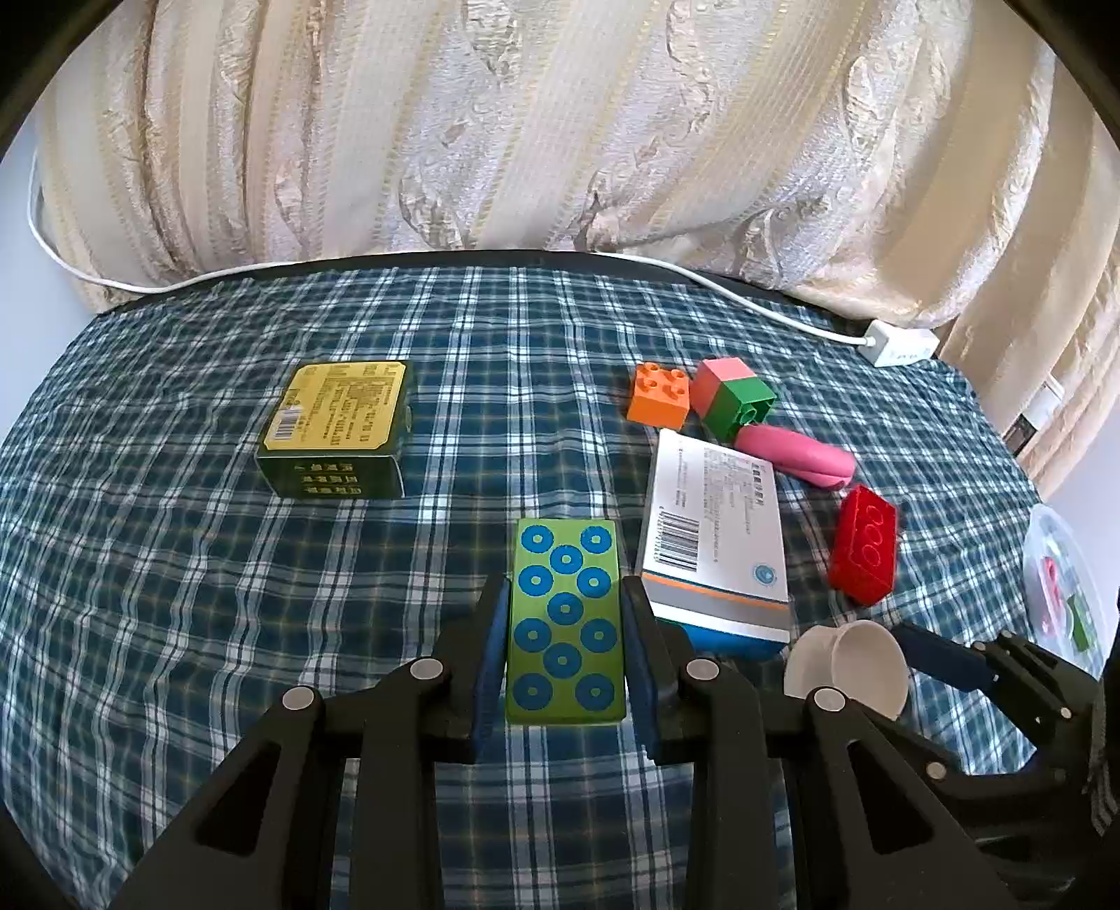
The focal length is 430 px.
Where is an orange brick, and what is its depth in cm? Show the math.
Position in the image: (659, 402)
Endpoints: (632, 390), (688, 401)
Apparent size = √((688 − 632)² + (401 − 390)²) = 57 px
Real size ≈ 3.2 cm
Depth = focal length × real size ÷ apparent size = 430 × 3.2 ÷ 57 = 24.1 cm
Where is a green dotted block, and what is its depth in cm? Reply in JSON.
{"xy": [565, 630], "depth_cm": 10.8}
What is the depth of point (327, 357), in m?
0.242
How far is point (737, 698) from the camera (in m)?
0.067
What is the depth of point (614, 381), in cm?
25.9
